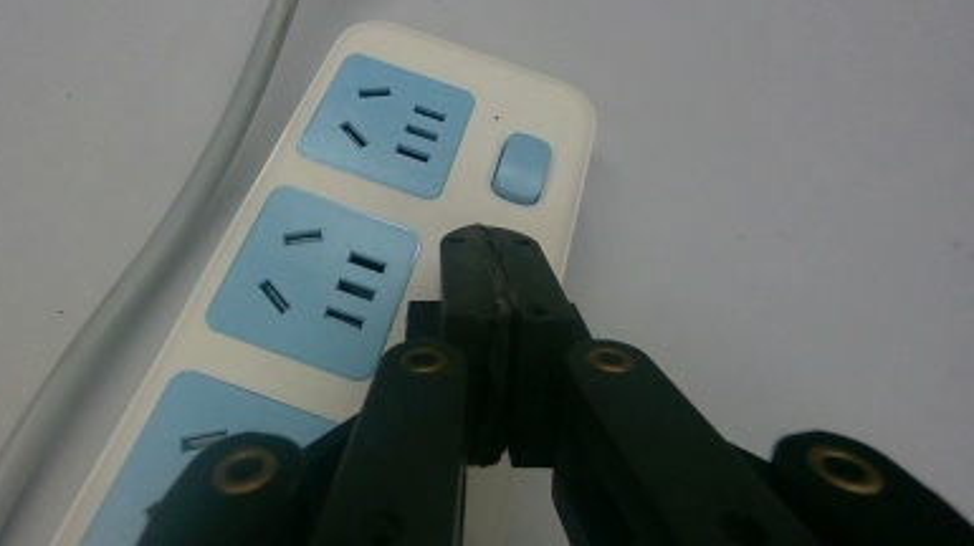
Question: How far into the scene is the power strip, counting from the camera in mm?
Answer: 129

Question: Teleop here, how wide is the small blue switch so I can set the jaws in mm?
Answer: 11

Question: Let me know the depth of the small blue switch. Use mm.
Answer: 127

